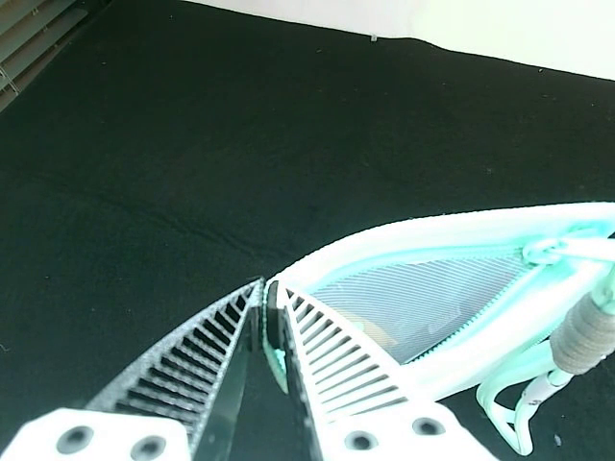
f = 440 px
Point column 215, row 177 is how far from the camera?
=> 44.7 centimeters
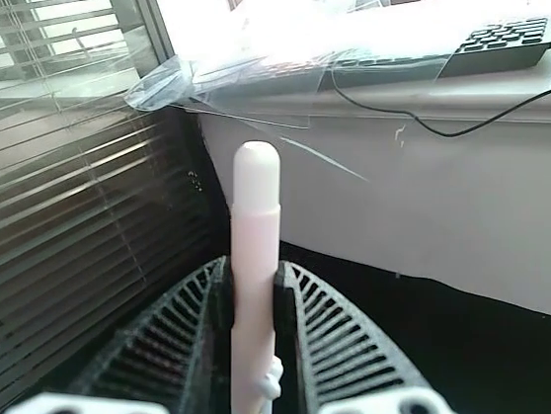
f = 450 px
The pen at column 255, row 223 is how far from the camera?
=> 13.1 centimeters
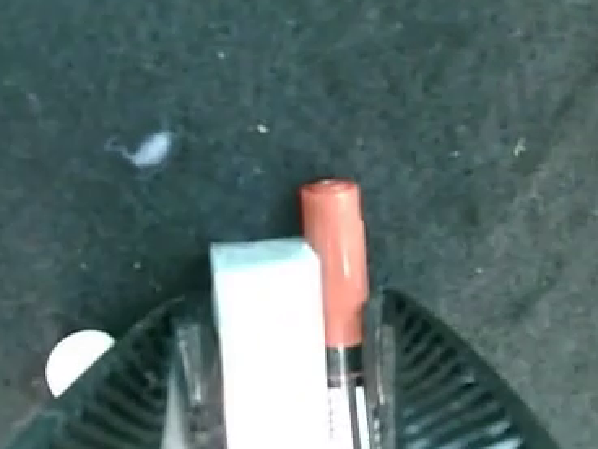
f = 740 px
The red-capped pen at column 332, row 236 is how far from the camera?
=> 12.3 centimeters
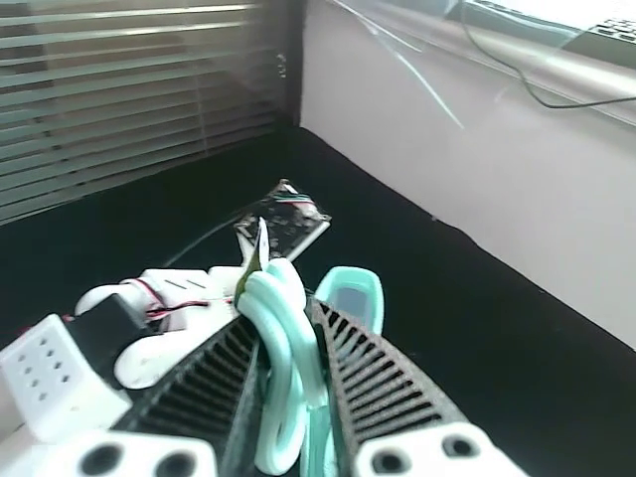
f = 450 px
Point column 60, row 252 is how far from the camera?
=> 59.3 centimeters
